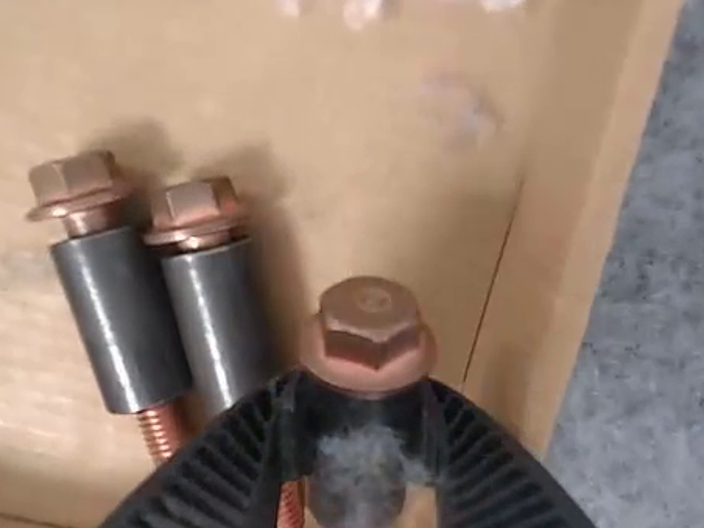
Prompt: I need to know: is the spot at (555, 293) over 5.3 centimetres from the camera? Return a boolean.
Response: true

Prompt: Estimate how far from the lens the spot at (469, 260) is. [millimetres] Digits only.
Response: 149

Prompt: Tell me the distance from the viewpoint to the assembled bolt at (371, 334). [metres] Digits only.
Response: 0.109

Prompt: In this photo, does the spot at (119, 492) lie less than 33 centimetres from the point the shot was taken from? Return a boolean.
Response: true

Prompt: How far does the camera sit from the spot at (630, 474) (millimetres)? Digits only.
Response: 152

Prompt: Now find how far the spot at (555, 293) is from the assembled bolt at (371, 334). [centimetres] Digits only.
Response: 2.9

